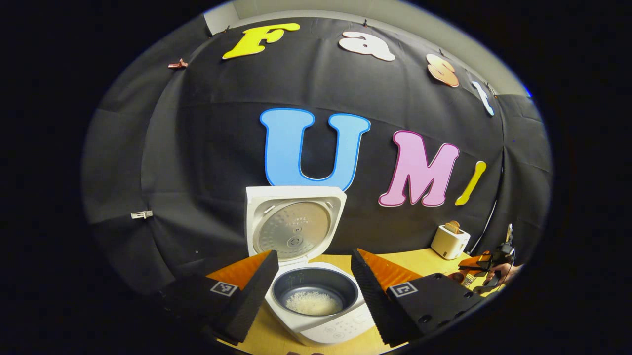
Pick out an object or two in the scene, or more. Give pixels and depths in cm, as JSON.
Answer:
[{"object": "rice cooker", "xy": [316, 291], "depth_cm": 36.9}]

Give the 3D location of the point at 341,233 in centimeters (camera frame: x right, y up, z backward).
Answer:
(10.5, -23.5, -58.3)

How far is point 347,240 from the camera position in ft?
1.970

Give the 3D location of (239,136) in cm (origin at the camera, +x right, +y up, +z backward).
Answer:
(-24.1, 16.0, -44.5)

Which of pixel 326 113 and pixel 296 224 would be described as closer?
pixel 296 224

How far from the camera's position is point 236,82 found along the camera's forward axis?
0.388 m

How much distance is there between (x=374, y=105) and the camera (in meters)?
0.431

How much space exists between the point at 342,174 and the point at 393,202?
23.9 centimetres

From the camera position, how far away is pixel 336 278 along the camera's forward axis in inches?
13.79

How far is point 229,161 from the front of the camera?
0.468 meters

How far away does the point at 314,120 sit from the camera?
0.441 metres

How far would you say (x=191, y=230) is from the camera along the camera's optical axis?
485mm

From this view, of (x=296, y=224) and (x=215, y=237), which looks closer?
(x=296, y=224)

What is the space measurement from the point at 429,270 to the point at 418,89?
897mm

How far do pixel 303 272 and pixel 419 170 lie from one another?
0.545 metres

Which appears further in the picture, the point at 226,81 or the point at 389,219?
the point at 389,219

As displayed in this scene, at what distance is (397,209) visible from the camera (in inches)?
21.60

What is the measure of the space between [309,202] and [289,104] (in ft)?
1.097
